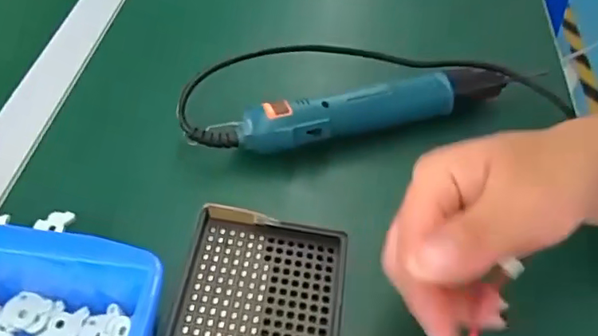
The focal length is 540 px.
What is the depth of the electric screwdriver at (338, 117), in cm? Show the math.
Edges: (205, 131), (494, 73)
Real span across the view ≈ 21.3 cm
Span in pixels = √((494 - 205)² + (131 - 73)²) = 295 px
Distance = focal length × real span / span in pixels = 540 × 21.3 / 295 = 39.0 cm
